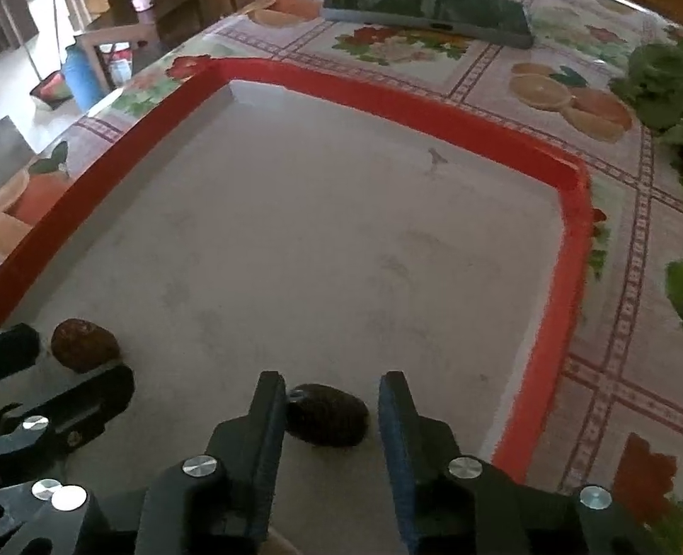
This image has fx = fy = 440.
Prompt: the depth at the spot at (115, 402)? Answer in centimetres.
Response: 12.4 cm

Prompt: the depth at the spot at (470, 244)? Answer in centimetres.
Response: 17.2 cm

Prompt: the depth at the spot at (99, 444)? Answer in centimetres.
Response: 13.2 cm

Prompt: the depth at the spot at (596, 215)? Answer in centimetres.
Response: 18.1 cm

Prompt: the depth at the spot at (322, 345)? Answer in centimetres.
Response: 15.2 cm

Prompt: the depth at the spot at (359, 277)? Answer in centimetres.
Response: 16.7 cm

